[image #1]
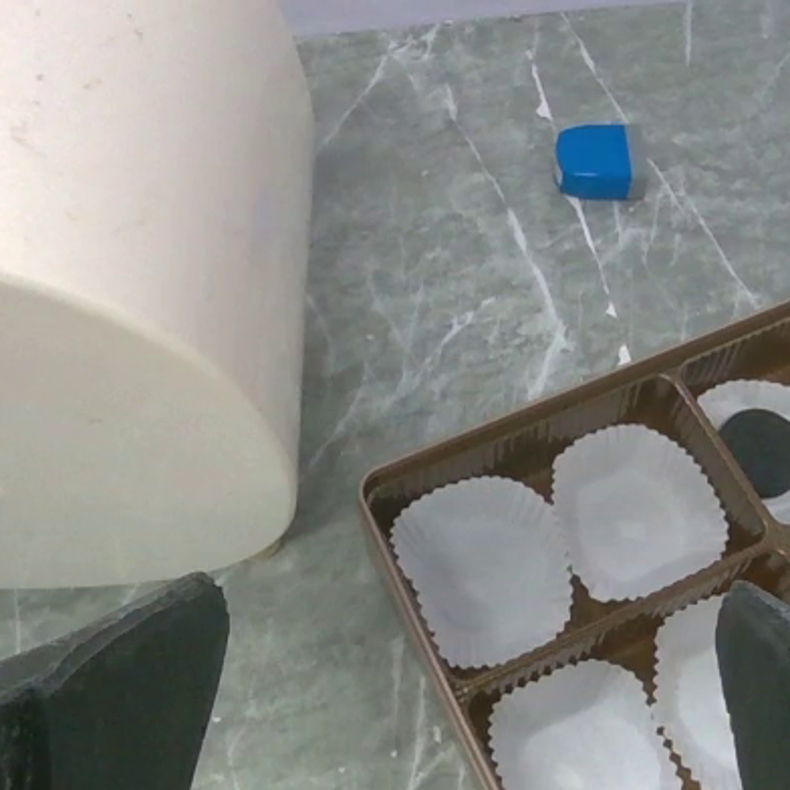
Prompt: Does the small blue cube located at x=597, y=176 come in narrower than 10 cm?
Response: yes

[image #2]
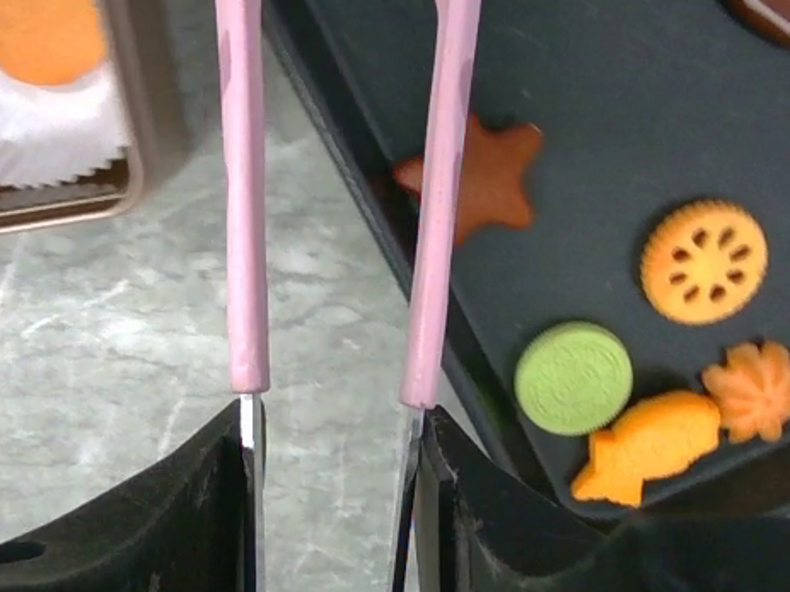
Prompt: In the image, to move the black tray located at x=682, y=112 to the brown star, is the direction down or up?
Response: down

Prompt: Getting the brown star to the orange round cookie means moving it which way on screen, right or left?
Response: right

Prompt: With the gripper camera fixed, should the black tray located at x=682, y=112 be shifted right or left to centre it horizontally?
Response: left

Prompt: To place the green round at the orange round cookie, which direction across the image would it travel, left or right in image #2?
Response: right

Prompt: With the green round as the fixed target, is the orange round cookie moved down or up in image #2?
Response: down

